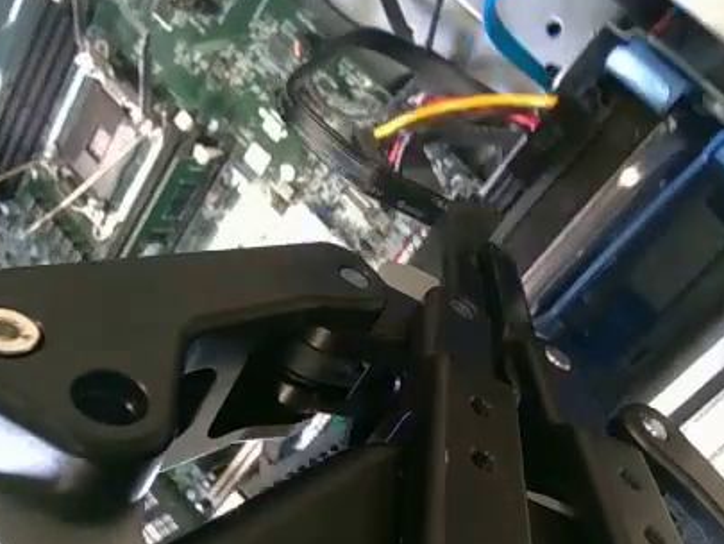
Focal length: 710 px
Which is closest to the camera between pixel (299, 199) and pixel (283, 278)? Answer: pixel (283, 278)
I want the depth gap: how far behind pixel (499, 70) is pixel (97, 40)? Answer: 4.4 inches
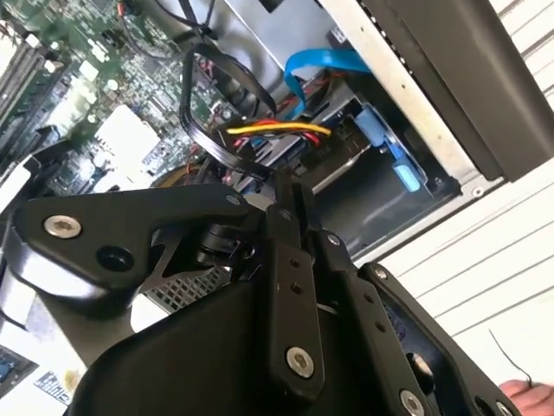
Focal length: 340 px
Which is closest to the camera between pixel (429, 177) and pixel (129, 17)? Answer: pixel (429, 177)
I want the depth gap: how far behind pixel (370, 115) is pixel (201, 90)? Answer: 5.4 inches
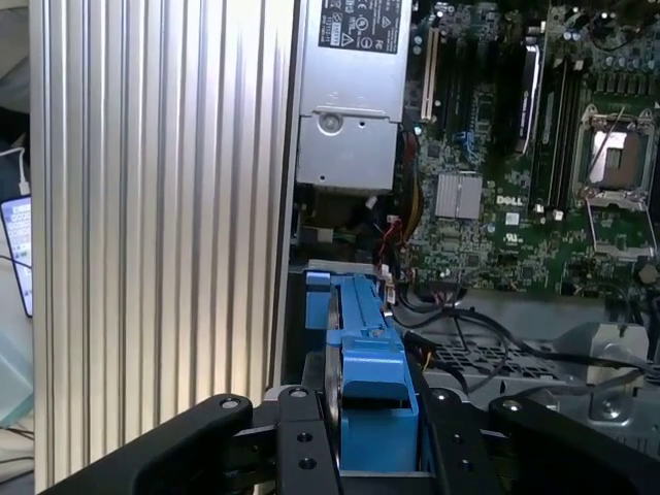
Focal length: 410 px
Which is closest to the camera between pixel (292, 414) and pixel (613, 97)? Answer: pixel (292, 414)
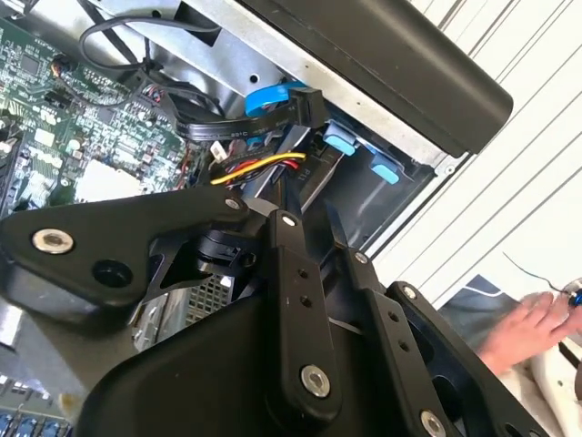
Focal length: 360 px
Which is closest to the camera between pixel (378, 360) and pixel (359, 171)? Answer: pixel (378, 360)
